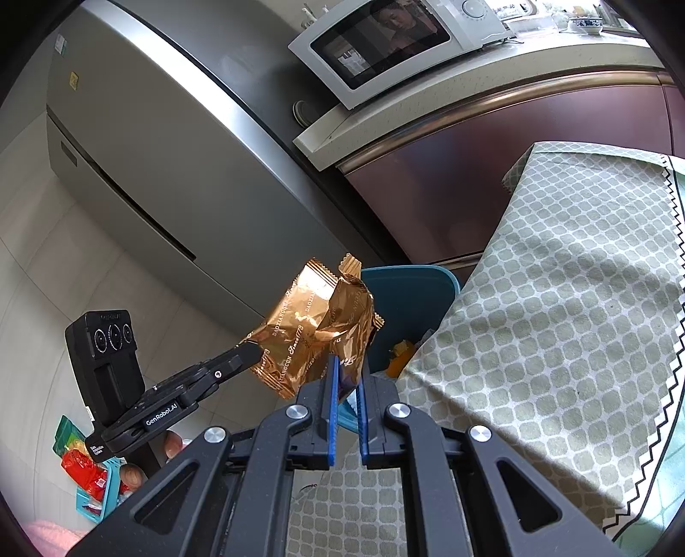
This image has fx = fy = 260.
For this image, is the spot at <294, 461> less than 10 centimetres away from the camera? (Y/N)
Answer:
Y.
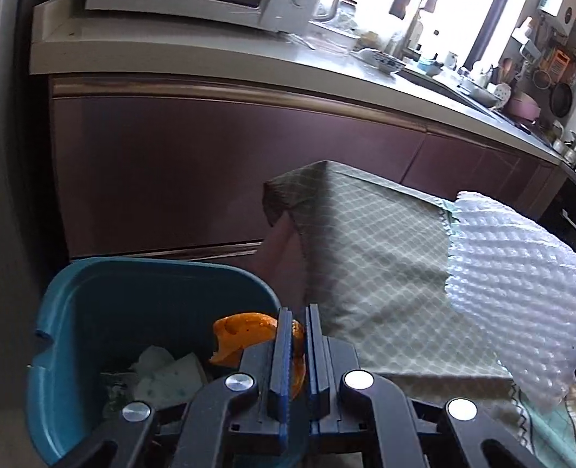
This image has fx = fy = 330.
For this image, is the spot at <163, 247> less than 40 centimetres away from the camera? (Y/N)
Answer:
N.
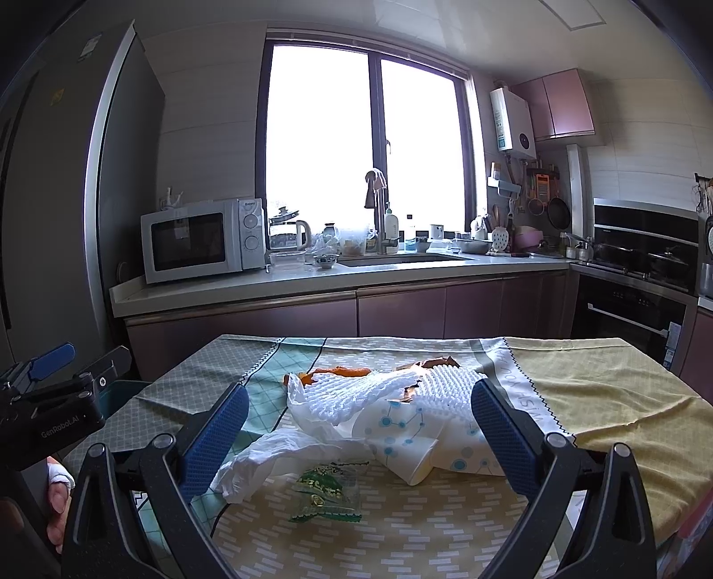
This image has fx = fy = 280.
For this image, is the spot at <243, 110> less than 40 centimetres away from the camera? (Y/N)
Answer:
N.
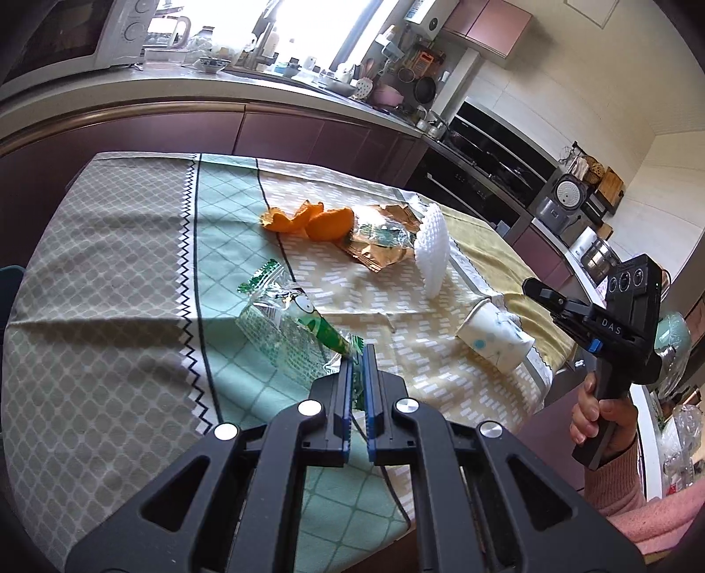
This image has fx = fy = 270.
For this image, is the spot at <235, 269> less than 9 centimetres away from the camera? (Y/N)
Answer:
N.
